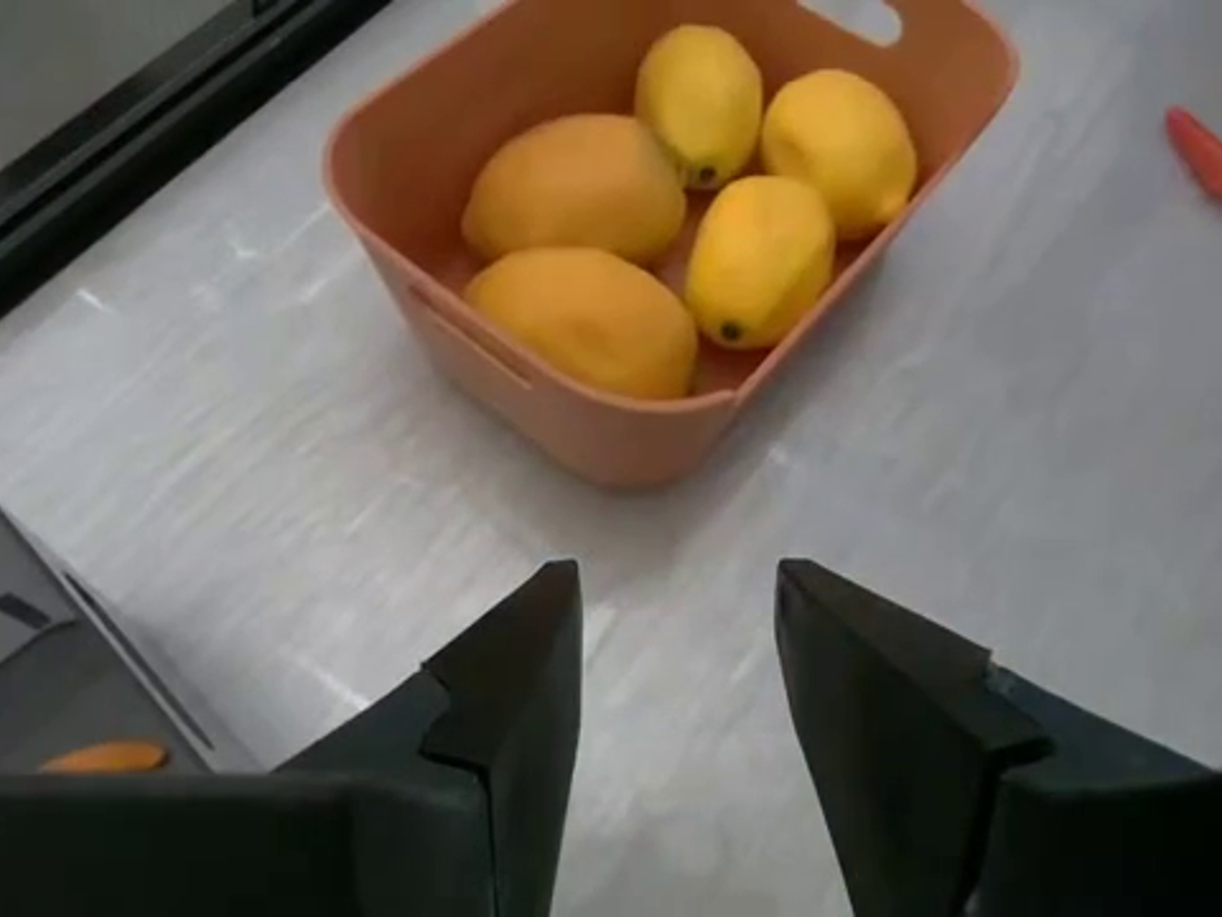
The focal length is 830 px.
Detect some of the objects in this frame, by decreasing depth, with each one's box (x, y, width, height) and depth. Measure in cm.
1. yellow lemon: [634, 25, 130, 163], 30.1 cm
2. yellow lemon: [761, 69, 155, 170], 29.2 cm
3. yellow lemon: [461, 115, 224, 147], 26.9 cm
4. orange plastic basket: [323, 0, 693, 487], 26.6 cm
5. yellow lemon: [685, 176, 150, 173], 26.4 cm
6. yellow lemon: [466, 247, 232, 153], 24.5 cm

